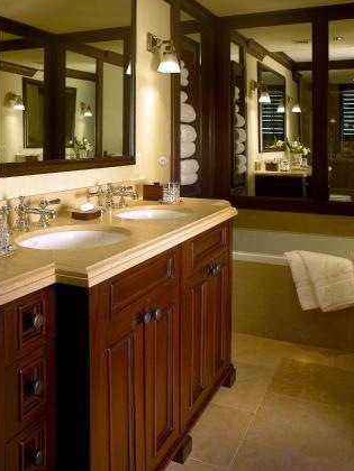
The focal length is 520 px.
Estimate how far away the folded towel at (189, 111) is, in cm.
365.3
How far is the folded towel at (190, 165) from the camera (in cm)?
372.3
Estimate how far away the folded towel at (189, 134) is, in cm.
367.4
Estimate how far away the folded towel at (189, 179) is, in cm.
373.7
